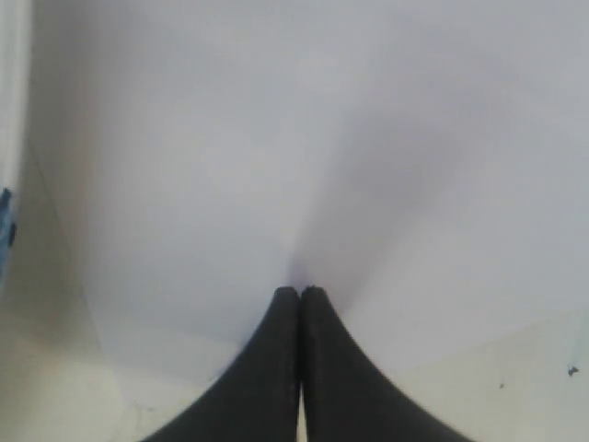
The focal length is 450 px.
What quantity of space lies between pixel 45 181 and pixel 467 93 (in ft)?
0.38

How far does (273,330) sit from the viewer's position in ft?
0.30

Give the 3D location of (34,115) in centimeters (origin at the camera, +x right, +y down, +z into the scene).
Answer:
(-6.3, -2.1, 11.3)

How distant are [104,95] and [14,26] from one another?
0.03 m

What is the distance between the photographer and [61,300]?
117 millimetres

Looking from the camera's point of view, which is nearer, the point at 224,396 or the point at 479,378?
the point at 224,396

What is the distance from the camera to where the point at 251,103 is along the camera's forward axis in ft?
0.40

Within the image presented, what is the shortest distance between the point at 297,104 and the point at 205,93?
0.080ft

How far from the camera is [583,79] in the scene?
0.433 ft

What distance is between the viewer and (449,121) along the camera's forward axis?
0.13 metres

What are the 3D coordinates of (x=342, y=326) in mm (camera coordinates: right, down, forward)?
(10, 26, 95)

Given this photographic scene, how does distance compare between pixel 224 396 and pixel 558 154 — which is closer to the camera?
pixel 224 396

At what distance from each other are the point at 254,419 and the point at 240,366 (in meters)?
0.02

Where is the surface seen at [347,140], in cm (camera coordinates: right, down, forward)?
(1.5, -1.7, 12.4)

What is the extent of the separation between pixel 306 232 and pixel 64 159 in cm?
6.5

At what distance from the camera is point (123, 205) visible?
0.12 metres

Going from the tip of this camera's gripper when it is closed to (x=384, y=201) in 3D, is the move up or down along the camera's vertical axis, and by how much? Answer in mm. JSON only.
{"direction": "up", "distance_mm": 32}

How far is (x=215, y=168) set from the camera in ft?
0.39

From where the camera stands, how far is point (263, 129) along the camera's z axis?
0.397 ft

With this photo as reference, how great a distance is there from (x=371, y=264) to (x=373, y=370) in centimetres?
4.9

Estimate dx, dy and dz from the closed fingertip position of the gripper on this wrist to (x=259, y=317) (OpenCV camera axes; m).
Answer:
(-0.011, 0.000, 0.004)

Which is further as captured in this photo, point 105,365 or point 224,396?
point 105,365

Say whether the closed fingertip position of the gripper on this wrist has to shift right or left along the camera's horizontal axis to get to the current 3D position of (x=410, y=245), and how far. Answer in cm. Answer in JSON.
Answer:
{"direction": "right", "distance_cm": 3.2}

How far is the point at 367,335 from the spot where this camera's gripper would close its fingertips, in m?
0.02

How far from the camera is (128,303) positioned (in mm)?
119
